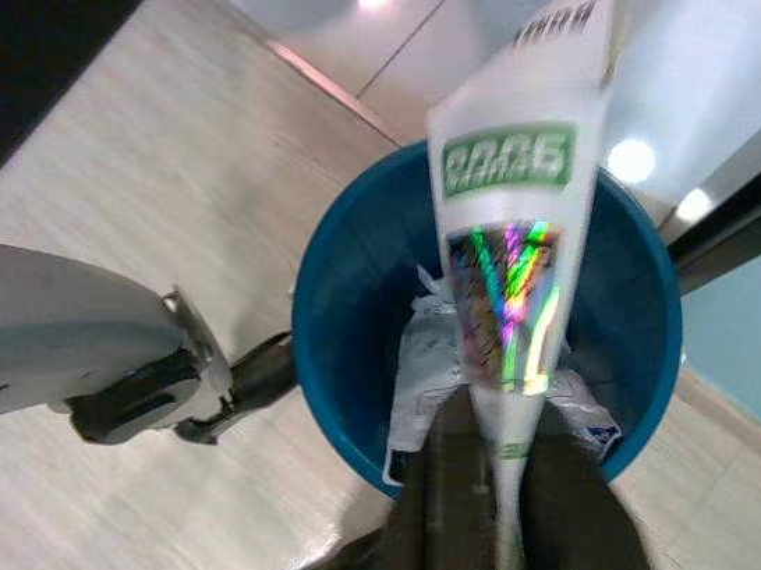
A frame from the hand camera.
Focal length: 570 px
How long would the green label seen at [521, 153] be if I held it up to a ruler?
1.7 centimeters

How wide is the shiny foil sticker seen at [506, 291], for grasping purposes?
1.4 centimeters

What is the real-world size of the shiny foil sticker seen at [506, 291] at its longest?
2.2 centimeters

